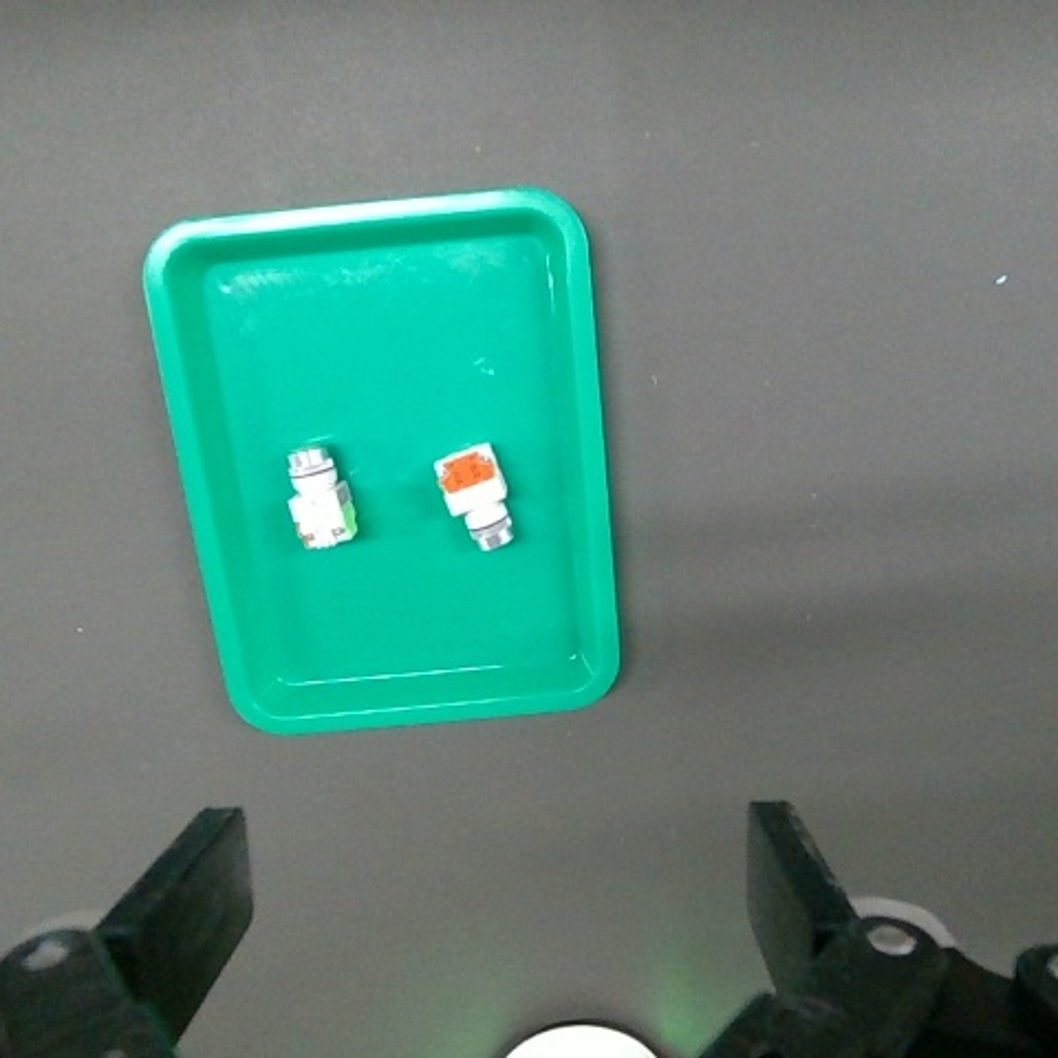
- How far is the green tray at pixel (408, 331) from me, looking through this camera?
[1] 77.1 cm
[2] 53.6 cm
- 2
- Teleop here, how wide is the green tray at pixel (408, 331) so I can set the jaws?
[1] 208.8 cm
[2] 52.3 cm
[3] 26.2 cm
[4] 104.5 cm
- 3
